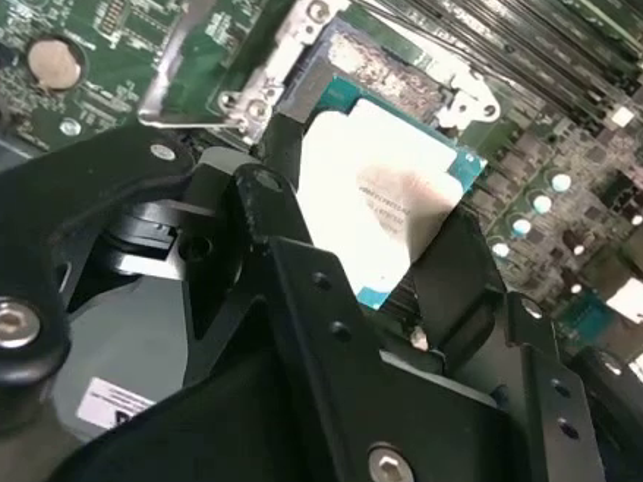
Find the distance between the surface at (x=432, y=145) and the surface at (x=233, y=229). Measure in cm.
5.9 cm

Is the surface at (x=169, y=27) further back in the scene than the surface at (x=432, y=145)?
yes

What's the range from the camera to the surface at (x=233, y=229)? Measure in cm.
10.5 cm

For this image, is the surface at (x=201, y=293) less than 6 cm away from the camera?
no

